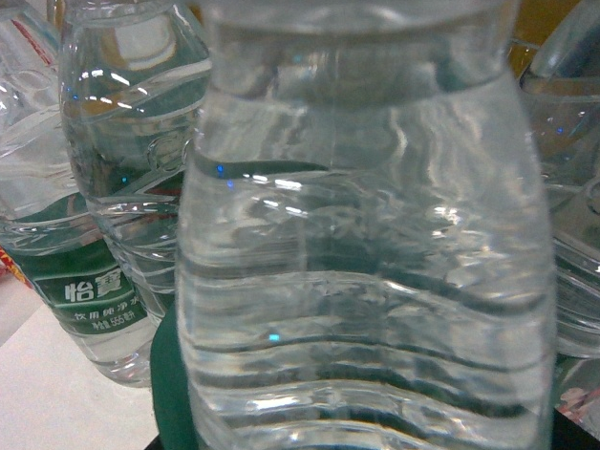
please estimate depth for pixel x=68, y=264
Answer in a sentence. I'd estimate 6.2 inches.
Tell me the distance between the camera and pixel x=122, y=438. Tell me briefly. 8.2 inches or so.
Distance of pixel x=65, y=290 from the lens? Answer in a sentence. That's 6.6 inches.
Tell me how far into the scene pixel x=327, y=395 sits, measured from the camera. Answer in a sentence. I'd estimate 3.2 inches.
Work out how far pixel x=36, y=325 is from the camera's viewpoint. Tell me briefly. 11.0 inches.
Give me the depth of pixel x=114, y=392. Answer in a sentence. It's about 9.1 inches away.
Say how far pixel x=327, y=395 is from pixel x=114, y=392. Answer in a sentence. I get 8.0 inches.
